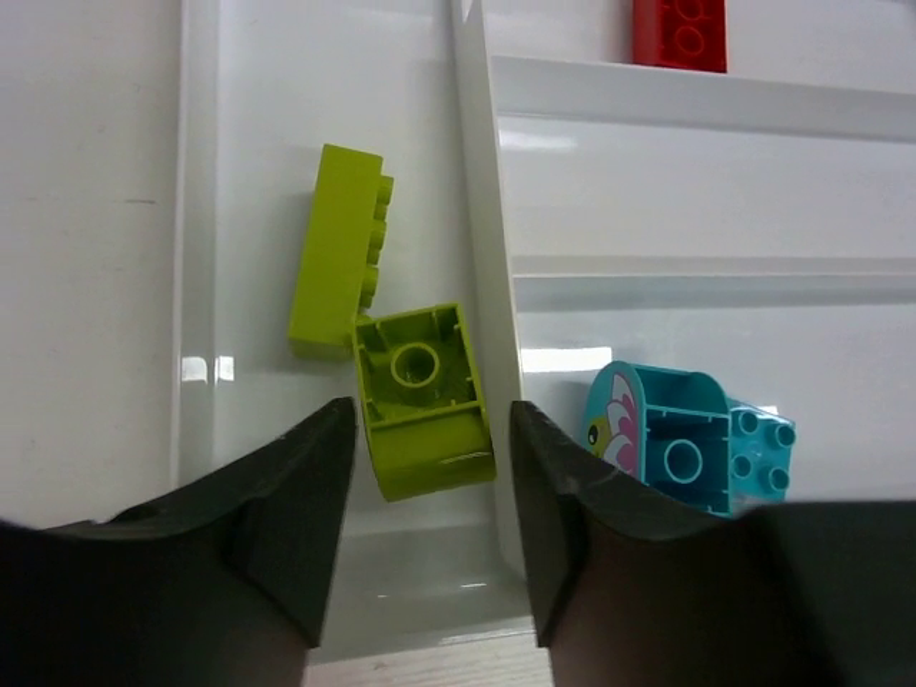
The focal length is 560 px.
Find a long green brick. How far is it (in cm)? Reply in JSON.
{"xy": [337, 264], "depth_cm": 16.8}
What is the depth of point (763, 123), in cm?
24.7
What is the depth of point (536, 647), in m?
0.193
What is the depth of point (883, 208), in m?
0.261
